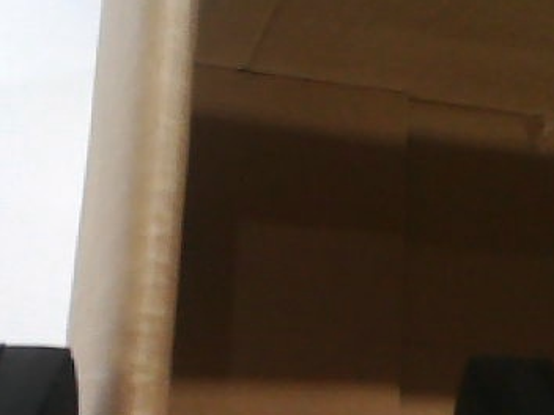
Is the point at [195, 228] in front of the point at [25, 406], as seen from the camera? (Y/N)
N
Let me check the distance from the point at [25, 406] to the point at [545, 40].
roughly 30.4 cm
Less than 70 cm from the camera: is that where the point at [260, 181] is? (Y/N)
Y
Tell me if the point at [397, 235] is farther away than the point at [510, 24]. (Y/N)
Y
What distance separates the point at [545, 40] from the camera?
roughly 34.3 cm
Give me the direct distance from the point at [397, 235] to the point at [230, 370].
roughly 10.8 cm
Where along the depth axis is the point at [230, 370], counting from the camera?
roughly 34.4 cm
Please compute the straight-line distance between the point at [510, 24] and the point at [195, 228].
roughly 16.2 cm
